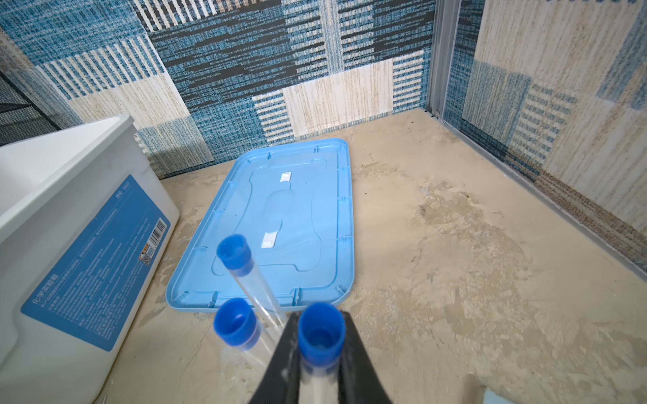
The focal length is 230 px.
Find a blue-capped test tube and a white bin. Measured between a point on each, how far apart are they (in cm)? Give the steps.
Blue-capped test tube: pixel (322, 324), depth ≈ 7.9 cm
White bin: pixel (79, 213), depth ≈ 24.1 cm
Difference across the image ≈ 25.7 cm
Depth difference = 24.1 − 7.9 = 16.2 cm
Total distance = √(difference across the image² + depth difference²) = √(25.7² + 16.2²) = 30.4 cm
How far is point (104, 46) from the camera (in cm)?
41.8
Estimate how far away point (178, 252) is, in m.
0.36
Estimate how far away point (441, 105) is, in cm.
55.5
